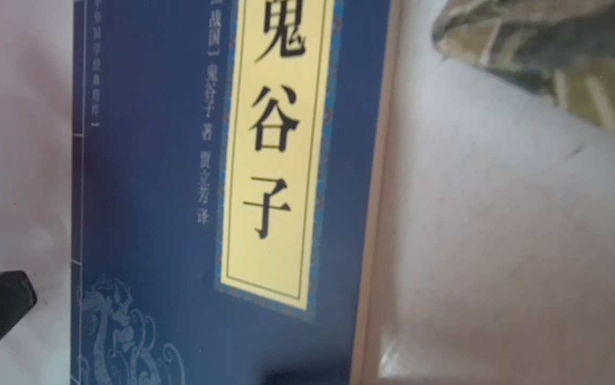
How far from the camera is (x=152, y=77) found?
126 mm

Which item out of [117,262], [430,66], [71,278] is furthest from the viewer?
[71,278]

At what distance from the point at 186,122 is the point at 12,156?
140mm

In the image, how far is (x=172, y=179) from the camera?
0.399ft

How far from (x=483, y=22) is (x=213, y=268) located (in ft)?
0.301

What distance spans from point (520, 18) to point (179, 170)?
0.327ft

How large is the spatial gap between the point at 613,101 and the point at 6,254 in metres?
0.264

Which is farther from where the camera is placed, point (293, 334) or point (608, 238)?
point (293, 334)

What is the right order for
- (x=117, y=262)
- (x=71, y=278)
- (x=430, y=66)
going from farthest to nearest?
(x=71, y=278), (x=117, y=262), (x=430, y=66)

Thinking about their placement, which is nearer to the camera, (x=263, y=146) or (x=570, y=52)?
(x=570, y=52)

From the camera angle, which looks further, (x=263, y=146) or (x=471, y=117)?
(x=263, y=146)

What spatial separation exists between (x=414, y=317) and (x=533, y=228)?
0.033 metres

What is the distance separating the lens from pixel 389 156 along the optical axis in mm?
91

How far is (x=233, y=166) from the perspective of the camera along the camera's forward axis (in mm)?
107

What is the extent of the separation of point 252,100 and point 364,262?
0.171 ft

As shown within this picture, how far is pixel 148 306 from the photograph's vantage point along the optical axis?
0.426ft

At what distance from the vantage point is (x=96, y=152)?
14.6 centimetres

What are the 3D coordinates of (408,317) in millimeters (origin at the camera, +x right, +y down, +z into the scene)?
(25, 29, 88)

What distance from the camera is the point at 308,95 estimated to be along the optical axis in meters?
0.094

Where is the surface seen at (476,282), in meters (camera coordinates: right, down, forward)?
(0.038, 0.019, 0.080)

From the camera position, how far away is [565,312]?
7.2 centimetres

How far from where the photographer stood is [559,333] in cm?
7.3

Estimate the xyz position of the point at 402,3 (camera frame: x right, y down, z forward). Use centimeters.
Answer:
(2.2, -4.1, 8.8)
